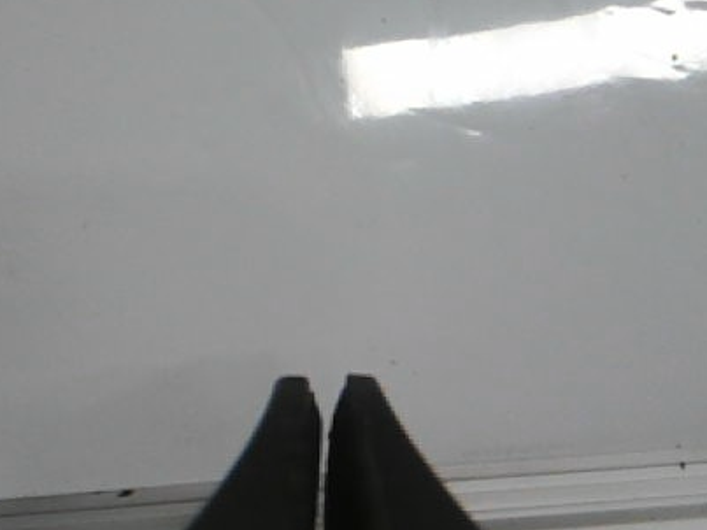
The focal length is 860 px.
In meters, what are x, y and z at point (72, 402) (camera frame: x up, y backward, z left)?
(-0.024, -0.154, 0.050)

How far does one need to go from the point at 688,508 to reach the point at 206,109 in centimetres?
11.0

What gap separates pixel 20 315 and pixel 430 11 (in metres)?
0.099

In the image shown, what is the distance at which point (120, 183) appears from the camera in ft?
0.542

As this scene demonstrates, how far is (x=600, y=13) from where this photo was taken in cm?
17.2

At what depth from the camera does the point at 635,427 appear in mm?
157

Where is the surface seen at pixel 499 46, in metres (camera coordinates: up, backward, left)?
(0.044, -0.171, -0.029)

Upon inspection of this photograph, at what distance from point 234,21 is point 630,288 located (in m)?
0.093

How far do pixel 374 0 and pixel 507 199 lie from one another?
1.91 inches

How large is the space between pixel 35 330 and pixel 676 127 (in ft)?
0.418

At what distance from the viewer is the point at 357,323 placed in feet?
0.527

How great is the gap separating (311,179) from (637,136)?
6.4 centimetres

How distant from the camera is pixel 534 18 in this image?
0.172 metres

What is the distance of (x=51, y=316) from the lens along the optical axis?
16.1 centimetres

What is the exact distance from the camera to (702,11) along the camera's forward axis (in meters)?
0.173

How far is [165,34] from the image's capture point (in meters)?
0.171

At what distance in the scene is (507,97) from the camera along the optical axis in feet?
0.553

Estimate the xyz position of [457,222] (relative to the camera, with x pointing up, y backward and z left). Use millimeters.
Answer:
(8, -163, -19)
